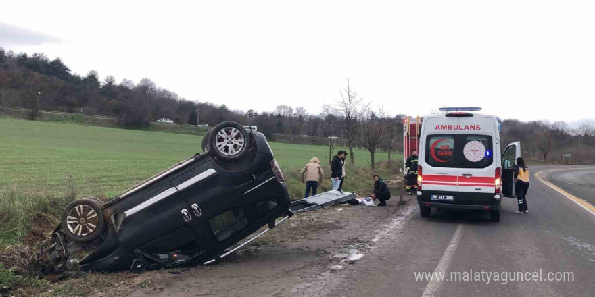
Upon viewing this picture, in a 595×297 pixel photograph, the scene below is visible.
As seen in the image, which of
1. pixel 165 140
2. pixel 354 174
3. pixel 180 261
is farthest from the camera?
pixel 165 140

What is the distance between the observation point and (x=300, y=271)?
6.12 m

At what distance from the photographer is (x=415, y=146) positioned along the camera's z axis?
16.8 metres

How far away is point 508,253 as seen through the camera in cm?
741

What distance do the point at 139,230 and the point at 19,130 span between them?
5401 cm

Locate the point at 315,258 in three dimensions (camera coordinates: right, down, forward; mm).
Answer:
(282, 1730, 6949)

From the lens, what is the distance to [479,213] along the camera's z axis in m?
12.3

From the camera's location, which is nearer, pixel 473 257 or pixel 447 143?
pixel 473 257

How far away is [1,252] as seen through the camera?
20.0 ft

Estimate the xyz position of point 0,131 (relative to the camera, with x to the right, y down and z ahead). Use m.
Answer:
(-32.69, -1.90, 48.56)

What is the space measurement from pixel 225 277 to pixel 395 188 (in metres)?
14.8

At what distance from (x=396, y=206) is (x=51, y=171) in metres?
15.8

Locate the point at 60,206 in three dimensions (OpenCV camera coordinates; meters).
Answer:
(-4.43, 1.08, 8.26)

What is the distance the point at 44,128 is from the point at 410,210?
5646 centimetres

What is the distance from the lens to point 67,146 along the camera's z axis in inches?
1625

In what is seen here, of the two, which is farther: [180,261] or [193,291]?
[180,261]

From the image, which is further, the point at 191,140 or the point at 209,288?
the point at 191,140

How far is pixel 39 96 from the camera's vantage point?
78188mm

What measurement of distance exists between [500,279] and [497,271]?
390 mm

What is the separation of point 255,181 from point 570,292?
13.9 feet

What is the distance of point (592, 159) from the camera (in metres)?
76.7

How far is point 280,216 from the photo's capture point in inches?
268

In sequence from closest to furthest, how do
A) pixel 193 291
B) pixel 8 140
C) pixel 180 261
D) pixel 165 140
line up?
pixel 193 291 < pixel 180 261 < pixel 8 140 < pixel 165 140
